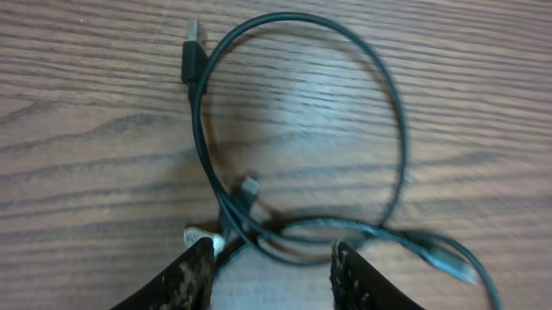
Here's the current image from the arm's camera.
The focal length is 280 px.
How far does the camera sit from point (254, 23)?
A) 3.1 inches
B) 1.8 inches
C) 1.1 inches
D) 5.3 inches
D

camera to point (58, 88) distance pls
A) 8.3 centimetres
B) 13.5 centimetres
B

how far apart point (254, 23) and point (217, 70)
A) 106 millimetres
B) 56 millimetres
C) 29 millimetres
C

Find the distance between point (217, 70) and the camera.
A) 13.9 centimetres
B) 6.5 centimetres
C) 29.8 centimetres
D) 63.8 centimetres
A

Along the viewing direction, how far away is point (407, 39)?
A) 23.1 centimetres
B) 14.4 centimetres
B

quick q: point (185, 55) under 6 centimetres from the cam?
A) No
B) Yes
A

